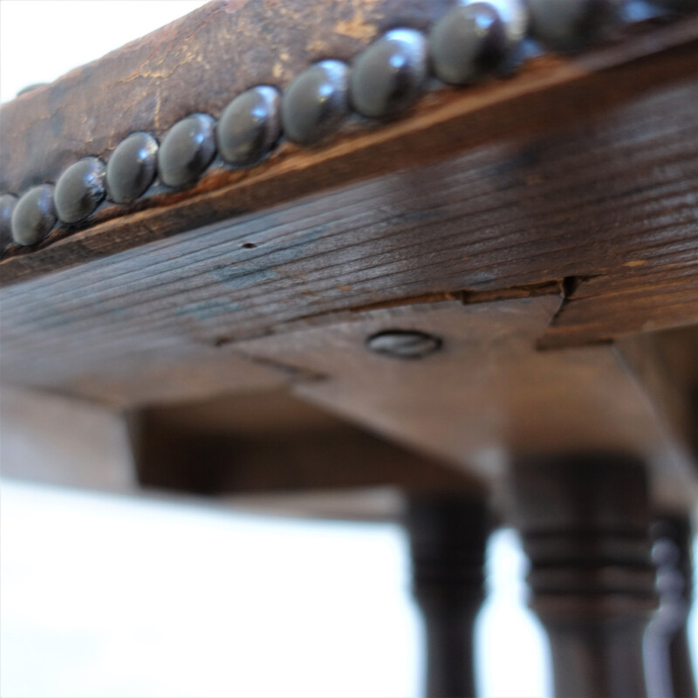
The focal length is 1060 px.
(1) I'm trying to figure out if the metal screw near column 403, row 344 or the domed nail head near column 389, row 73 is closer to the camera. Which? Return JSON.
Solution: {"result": "domed nail head"}
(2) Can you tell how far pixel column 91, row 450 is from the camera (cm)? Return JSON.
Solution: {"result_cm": 20.2}
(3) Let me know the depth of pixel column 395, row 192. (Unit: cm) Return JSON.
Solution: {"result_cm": 10.9}
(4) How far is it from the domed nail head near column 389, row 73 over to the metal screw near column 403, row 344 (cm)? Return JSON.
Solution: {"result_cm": 5.2}
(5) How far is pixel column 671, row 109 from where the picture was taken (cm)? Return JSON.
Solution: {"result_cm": 9.9}
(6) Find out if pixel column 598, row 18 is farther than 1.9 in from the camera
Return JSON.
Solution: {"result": true}
